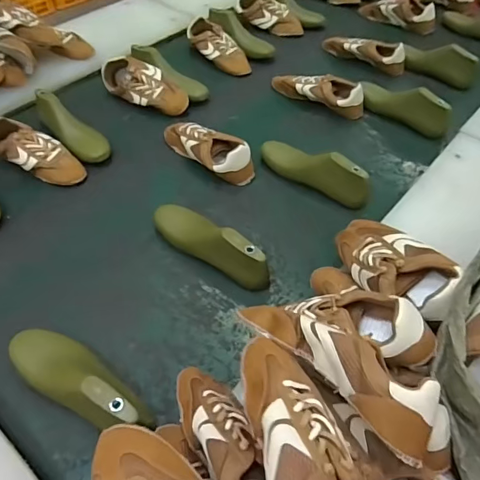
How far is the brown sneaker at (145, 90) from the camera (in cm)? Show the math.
Opposite edges: (101, 67), (188, 103)
Real span parallel to the image plane ≈ 23.5 cm
Span in the image = sqrt((188 - 101)^2 + (103 - 67)^2) = 94 px
Focal length ≈ 420 px
Distance from the camera = focal length * real span / span in the image = 420 * 23.5 / 94 = 105.0 cm
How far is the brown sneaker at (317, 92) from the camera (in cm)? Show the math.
Opposite edges: (272, 78), (363, 104)
Real span parallel to the image plane ≈ 23.8 cm
Span in the image = sqrt((363 - 272)^2 + (104 - 78)^2) = 95 px
Distance from the camera = focal length * real span / span in the image = 420 * 23.8 / 95 = 105.2 cm
